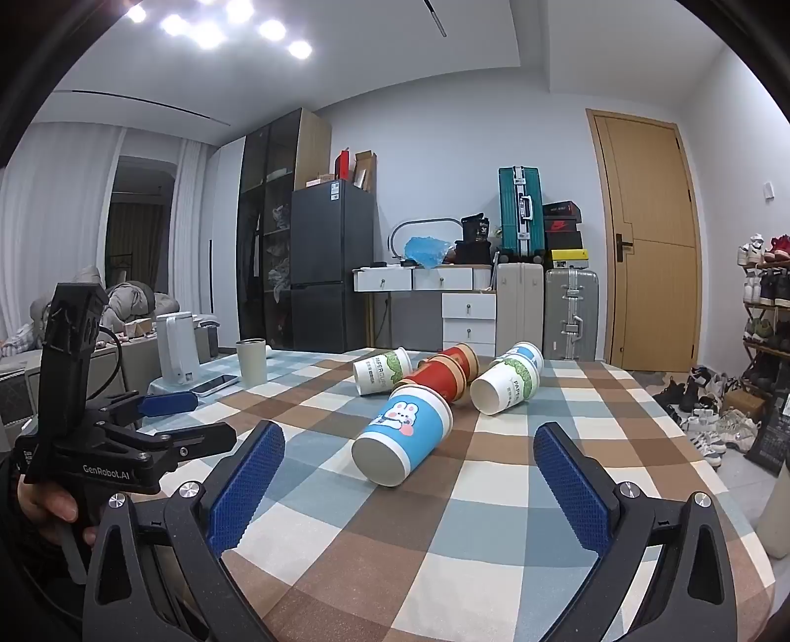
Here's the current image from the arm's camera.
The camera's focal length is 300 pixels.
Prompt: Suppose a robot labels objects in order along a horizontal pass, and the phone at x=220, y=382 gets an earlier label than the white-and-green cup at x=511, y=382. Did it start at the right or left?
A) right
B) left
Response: B) left

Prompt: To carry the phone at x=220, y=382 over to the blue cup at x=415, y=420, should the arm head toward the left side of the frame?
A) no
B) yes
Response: A) no

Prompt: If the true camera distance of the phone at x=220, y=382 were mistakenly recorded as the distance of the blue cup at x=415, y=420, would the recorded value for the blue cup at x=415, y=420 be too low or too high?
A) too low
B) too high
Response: B) too high

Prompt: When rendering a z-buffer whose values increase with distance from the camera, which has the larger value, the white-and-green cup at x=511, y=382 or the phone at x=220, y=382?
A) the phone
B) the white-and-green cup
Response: A) the phone

